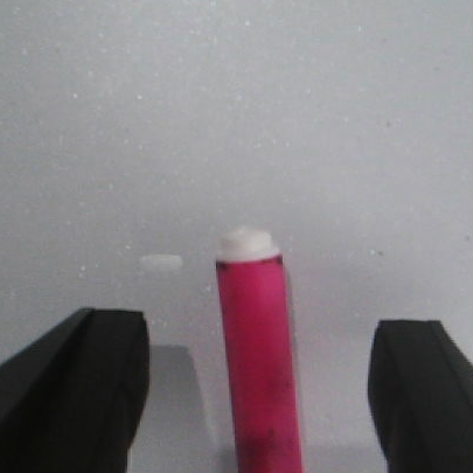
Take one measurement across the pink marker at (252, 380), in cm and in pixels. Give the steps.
Actual span ≈ 1.5 cm
Edge pixels: (230, 383), (294, 376)
Span in pixels = √((294 − 230)² + (383 − 376)²) = 64 px
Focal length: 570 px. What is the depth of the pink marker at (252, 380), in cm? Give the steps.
Depth = focal length × actual span / span in pixels = 570 × 1.5 / 64 = 13.4 cm
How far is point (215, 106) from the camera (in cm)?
14.0
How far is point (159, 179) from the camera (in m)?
0.141
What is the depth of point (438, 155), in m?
0.139
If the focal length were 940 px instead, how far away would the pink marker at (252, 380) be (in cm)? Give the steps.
Depth = focal length × actual span / span in pixels = 940 × 1.5 / 64 = 22.0 cm
